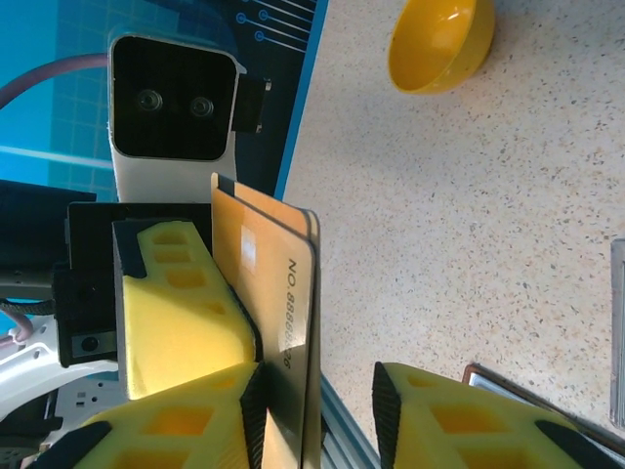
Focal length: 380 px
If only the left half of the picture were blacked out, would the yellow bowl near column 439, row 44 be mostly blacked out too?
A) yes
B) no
B) no
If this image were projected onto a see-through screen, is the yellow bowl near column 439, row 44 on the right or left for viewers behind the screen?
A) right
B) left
B) left
